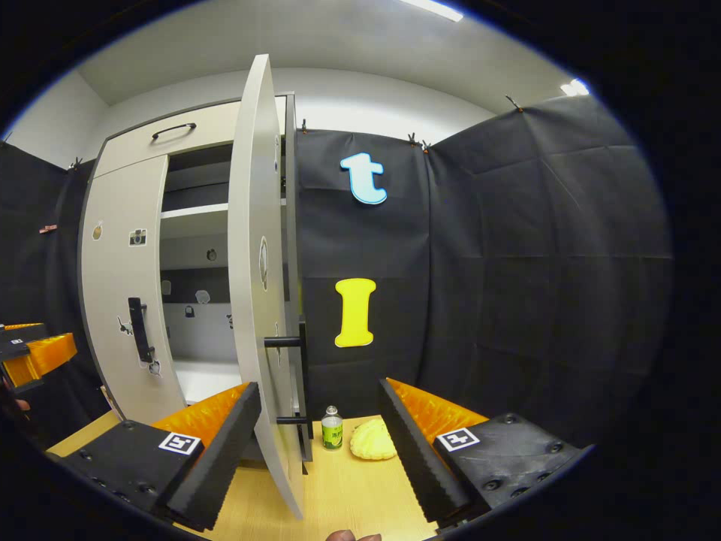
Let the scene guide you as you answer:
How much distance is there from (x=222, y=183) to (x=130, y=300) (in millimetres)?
429

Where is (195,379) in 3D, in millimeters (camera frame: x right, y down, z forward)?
(-399, 307, 388)

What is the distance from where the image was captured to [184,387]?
1.084 ft

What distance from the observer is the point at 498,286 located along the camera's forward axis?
57.5 cm

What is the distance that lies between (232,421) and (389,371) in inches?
30.63

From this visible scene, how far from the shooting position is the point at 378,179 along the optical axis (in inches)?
28.48

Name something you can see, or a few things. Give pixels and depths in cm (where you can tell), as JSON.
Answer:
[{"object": "small green-labelled bottle", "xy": [331, 428], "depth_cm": 48.9}, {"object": "wooden floor", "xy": [352, 488]}]

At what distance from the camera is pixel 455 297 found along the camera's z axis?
0.695 metres

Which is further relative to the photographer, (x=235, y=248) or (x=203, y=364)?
(x=203, y=364)

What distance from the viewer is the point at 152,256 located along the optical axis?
0.225 metres

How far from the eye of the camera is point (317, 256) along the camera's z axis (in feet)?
2.190

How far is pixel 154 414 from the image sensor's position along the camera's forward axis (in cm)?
20.3

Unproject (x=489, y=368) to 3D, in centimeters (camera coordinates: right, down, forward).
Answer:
(43.5, 32.7, 55.5)

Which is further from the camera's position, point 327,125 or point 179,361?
point 327,125

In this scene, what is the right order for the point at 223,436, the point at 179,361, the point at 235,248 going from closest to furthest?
the point at 223,436 < the point at 235,248 < the point at 179,361

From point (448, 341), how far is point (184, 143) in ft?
3.022

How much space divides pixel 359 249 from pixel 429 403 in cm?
63.0

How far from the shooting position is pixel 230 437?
58mm
